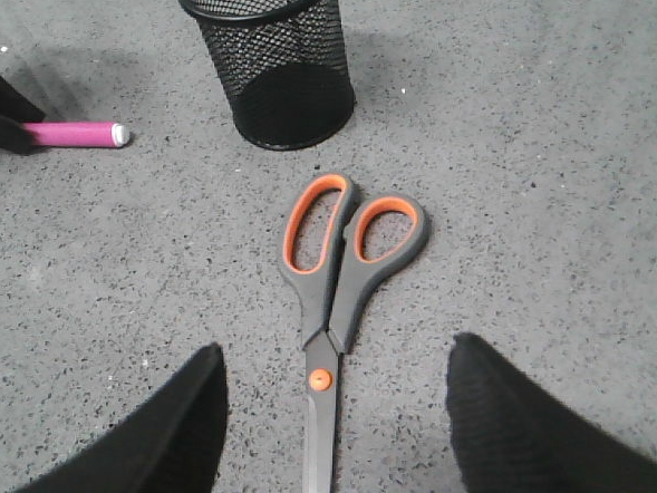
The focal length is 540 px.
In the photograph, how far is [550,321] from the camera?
9.99 inches

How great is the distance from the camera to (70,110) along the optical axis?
0.40 metres

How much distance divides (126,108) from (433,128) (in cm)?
21.7

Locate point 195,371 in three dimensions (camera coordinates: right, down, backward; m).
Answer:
(-0.024, 0.022, -0.099)

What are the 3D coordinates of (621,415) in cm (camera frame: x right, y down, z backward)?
(12.1, 7.0, -22.7)

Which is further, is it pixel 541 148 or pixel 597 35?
pixel 597 35

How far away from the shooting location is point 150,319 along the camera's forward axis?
28.9 centimetres

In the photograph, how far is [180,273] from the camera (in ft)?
0.99

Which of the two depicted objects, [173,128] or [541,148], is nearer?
[541,148]

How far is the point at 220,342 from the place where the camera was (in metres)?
0.28

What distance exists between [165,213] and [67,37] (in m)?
0.23

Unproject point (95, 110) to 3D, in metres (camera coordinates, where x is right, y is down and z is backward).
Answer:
(-0.167, -0.097, -0.395)

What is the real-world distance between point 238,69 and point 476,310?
181 millimetres

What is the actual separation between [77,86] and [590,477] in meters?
0.44

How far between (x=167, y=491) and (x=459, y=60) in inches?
13.73

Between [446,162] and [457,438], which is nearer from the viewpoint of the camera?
[457,438]

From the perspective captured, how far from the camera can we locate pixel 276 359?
0.27 meters

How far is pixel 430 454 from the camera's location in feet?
0.76

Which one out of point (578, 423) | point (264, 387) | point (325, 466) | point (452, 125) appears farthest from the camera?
point (452, 125)

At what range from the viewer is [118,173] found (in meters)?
0.35

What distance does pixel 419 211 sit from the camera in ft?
0.94

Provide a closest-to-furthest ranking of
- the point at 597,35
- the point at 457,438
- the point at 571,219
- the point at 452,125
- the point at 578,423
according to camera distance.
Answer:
the point at 578,423 → the point at 457,438 → the point at 571,219 → the point at 452,125 → the point at 597,35

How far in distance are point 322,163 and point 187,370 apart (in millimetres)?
245
